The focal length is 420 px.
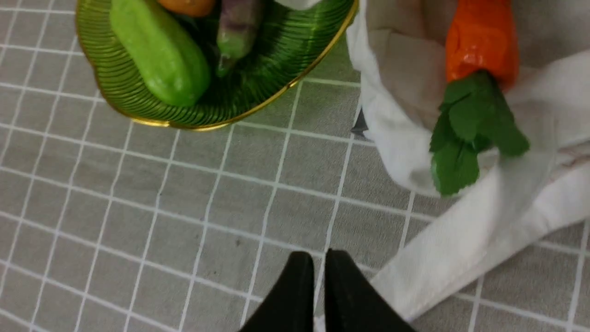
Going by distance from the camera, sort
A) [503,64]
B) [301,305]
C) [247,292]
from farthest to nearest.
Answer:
1. [247,292]
2. [503,64]
3. [301,305]

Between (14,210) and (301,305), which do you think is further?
(14,210)

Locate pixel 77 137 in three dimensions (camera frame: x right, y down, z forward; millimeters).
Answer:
(-199, -30, 385)

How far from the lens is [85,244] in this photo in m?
0.368

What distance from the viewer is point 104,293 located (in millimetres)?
359

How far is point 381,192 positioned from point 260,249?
0.101 m

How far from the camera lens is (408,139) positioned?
0.814 feet

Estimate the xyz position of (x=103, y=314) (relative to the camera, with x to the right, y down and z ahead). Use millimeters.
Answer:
(-163, 122, 357)

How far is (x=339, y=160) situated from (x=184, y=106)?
0.125 m

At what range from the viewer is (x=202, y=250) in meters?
0.333

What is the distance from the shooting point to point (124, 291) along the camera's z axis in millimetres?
353

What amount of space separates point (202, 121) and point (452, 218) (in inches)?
7.57

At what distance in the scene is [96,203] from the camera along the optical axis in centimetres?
37.0

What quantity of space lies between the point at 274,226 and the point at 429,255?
138 millimetres

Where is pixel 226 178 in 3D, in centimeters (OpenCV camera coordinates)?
(-5.4, 0.6, 33.5)

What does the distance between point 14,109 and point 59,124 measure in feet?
0.210

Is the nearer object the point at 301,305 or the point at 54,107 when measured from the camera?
the point at 301,305

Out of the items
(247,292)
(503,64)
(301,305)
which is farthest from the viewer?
(247,292)

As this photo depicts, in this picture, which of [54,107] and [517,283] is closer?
[517,283]

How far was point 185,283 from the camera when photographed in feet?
1.100

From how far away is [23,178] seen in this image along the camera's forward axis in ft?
1.314

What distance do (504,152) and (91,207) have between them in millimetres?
330

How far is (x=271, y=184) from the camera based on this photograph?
32.3cm
